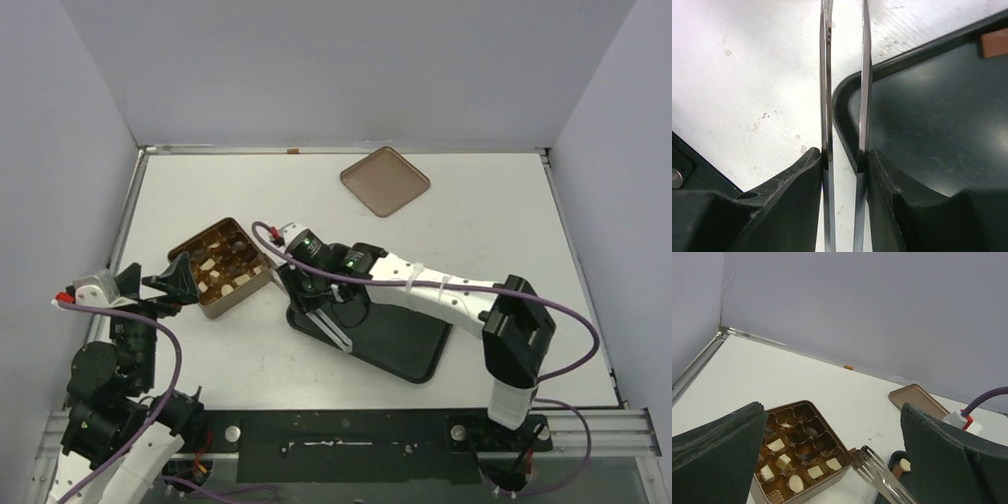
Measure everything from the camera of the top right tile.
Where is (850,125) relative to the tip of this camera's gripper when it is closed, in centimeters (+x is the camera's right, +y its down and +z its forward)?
(0.9, -1.8, 10.6)

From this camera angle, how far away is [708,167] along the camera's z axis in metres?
0.313

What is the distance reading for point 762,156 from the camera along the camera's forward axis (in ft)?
0.966

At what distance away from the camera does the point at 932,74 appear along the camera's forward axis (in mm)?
229

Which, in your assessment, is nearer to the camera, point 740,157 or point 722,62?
point 722,62

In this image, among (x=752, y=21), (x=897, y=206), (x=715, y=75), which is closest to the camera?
(x=897, y=206)

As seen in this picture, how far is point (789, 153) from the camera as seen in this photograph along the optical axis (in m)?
0.285

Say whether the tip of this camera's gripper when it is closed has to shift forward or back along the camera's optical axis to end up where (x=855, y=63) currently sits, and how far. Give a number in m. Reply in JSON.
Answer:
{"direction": "forward", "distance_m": 0.093}

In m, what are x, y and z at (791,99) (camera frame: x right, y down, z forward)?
(-0.055, -0.030, 0.267)

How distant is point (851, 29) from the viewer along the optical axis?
0.235 meters

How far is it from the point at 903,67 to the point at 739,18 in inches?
7.45

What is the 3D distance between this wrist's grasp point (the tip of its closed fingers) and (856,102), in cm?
11.2

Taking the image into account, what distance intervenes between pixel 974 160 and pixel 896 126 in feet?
0.305

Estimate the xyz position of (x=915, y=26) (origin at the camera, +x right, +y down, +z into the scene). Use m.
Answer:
(0.075, -0.099, 0.222)

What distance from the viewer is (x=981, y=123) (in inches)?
9.10

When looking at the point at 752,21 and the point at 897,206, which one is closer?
the point at 897,206

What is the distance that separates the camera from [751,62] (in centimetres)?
26.6

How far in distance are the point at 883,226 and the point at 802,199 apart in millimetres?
32

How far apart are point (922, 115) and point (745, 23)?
219 mm

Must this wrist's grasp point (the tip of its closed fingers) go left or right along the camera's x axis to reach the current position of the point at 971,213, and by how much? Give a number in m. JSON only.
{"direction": "right", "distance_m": 0.016}

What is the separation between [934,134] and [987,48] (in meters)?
0.096

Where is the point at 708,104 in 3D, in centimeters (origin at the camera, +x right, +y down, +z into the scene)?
(-16.5, -2.7, 29.1)

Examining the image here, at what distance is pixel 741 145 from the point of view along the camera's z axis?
29.6cm

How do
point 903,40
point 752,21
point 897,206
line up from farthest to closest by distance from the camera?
point 752,21 → point 903,40 → point 897,206

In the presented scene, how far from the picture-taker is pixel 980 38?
20.8 cm

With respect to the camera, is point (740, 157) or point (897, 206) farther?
point (740, 157)

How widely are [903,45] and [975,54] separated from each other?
0.070m
